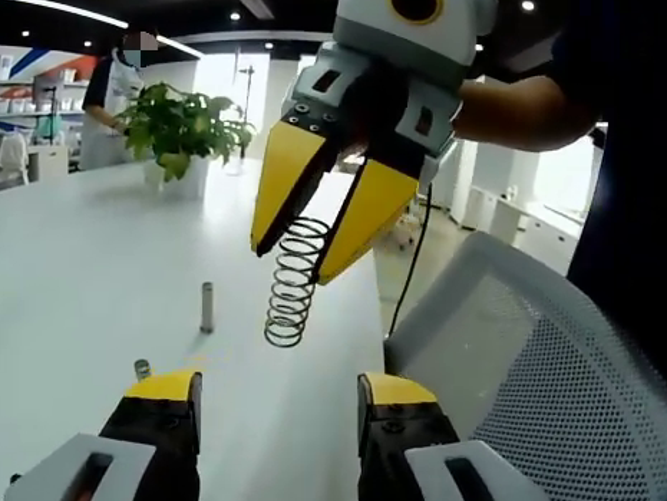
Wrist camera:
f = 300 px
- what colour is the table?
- the table is white.
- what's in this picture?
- a gripper with yellow-tipped jaws is holding a metal spring over a white table, with another pair of yellow-tipped jaws at the bottom of the view.
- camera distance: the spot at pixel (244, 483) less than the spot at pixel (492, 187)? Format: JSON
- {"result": true}
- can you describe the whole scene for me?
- it's a bright indoor room with a long pale table that has a leafy plant and a couple of small metal items on it. a gripper is holding a coiled spring above the table, and someone's arm is visible behind it. there's a mesh-backed chair on the right and another person standing in the background on the left.
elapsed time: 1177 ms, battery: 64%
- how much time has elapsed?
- 1177 ms have elapsed.
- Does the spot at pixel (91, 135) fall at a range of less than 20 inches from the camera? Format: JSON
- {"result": false}
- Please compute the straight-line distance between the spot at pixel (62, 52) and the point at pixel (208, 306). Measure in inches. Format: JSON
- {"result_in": 230.6}
